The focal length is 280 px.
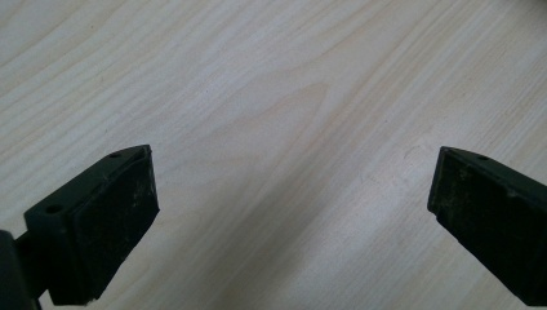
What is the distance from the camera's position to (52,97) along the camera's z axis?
5.54 inches

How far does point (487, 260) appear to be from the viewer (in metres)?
0.074

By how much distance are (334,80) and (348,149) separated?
40mm

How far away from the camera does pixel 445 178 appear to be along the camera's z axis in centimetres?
8.7

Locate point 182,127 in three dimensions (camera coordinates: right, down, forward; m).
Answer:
(-0.047, -0.015, 0.146)

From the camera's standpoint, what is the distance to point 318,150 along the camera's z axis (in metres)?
0.152

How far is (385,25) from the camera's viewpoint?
6.63 inches

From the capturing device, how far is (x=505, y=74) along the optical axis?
17.2 centimetres

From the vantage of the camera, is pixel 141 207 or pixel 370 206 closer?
pixel 141 207

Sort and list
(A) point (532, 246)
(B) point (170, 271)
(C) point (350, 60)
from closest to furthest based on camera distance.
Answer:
(A) point (532, 246), (B) point (170, 271), (C) point (350, 60)

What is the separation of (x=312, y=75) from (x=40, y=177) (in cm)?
14.8

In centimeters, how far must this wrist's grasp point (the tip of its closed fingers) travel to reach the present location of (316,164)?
4.1

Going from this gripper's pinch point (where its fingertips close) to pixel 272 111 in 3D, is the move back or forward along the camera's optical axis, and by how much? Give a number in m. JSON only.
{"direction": "forward", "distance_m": 0.041}

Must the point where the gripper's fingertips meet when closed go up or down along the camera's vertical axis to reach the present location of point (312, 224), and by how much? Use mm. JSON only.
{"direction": "down", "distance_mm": 34}

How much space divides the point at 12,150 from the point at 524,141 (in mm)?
279

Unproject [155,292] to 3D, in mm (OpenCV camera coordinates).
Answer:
(-57, 66, 133)

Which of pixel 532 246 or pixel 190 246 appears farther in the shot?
pixel 190 246

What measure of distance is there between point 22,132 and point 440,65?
0.231m

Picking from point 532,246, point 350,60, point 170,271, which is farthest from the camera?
point 350,60

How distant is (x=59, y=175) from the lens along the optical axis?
13.6cm

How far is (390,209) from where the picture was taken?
0.151 m

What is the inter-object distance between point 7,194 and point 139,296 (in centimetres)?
8.0

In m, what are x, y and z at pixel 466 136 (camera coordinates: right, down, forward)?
(0.113, -0.011, 0.163)

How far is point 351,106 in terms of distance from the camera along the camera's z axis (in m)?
0.158

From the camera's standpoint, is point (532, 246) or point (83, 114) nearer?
point (532, 246)

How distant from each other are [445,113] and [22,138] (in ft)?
0.744

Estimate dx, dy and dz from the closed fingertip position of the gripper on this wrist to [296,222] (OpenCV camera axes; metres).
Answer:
(0.002, 0.033, 0.033)
